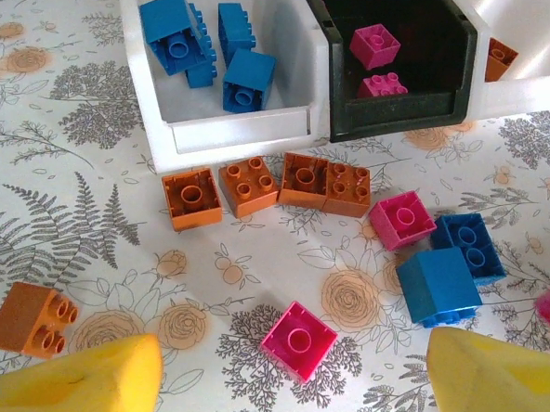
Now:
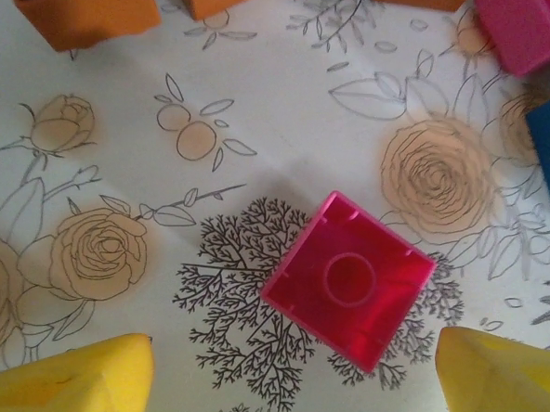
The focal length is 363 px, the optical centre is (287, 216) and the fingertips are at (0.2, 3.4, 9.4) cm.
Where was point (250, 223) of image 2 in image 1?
[256, 316]
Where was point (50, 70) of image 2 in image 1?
[169, 238]
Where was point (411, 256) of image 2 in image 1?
[326, 331]
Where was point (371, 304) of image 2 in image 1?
[308, 353]
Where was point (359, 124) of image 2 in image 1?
[311, 270]
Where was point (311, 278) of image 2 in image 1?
[282, 340]
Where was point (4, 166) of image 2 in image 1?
[143, 281]
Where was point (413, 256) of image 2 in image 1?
[328, 331]
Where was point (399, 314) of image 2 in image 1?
[320, 357]
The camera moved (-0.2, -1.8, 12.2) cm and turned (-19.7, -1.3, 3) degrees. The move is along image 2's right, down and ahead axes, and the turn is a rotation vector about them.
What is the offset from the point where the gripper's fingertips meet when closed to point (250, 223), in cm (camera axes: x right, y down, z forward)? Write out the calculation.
Same point in image 1: (256, 316)
Lens distortion: small
Corrected for the turn = (256, 316) rotated by (19.7, 1.3, -3) degrees = (267, 190)
Shift in y = 190 - 223 = -33 px
Pixels from centre = 190 - 216 = -26 px
Depth = (focal length * move down - pixels from centre * move ahead) / shift = (363 * (-1.8) - (-26) * 12.2) / (-33) = (-653.4 - (-317.2)) / (-33) = -336.2 / (-33) = 10.2 cm
Right of the camera = (x - centre x) * depth / focal length = (250 - 287) * 10.2 / 363 = -1.0 cm
Down from the camera = (y - centre y) * depth / focal length = (223 - 216) * 10.2 / 363 = 0.2 cm
From the fingertips = (right, down, depth) - fingertips = (-1.0, 0.2, 10.2) - (0.2, 3.4, 9.4) = (-1.2, -3.2, 0.8) cm
Would the fingertips close on that exact spot? no
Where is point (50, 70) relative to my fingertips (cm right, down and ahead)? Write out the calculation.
Same point in image 1: (169, 238)
Lens distortion: small
Corrected for the turn = (169, 238) rotated by (19.7, 1.3, -3) degrees = (172, 117)
Shift in x = 172 - 50 = 122 px
Pixels from centre = 172 - 287 = -115 px
Depth = (focal length * move right - pixels from centre * move ahead) / shift = (363 * (-0.2) - (-115) * 12.2) / 122 = (-72.6 - (-1403)) / 122 = 1330.4 / 122 = 10.9 cm
Right of the camera = (x - centre x) * depth / focal length = (50 - 287) * 10.9 / 363 = -7.1 cm
Down from the camera = (y - centre y) * depth / focal length = (70 - 216) * 10.9 / 363 = -4.4 cm
From the fingertips = (right, down, depth) - fingertips = (-7.1, -4.4, 10.9) - (0.2, 3.4, 9.4) = (-7.3, -7.8, 1.5) cm
Would the fingertips close on that exact spot? no
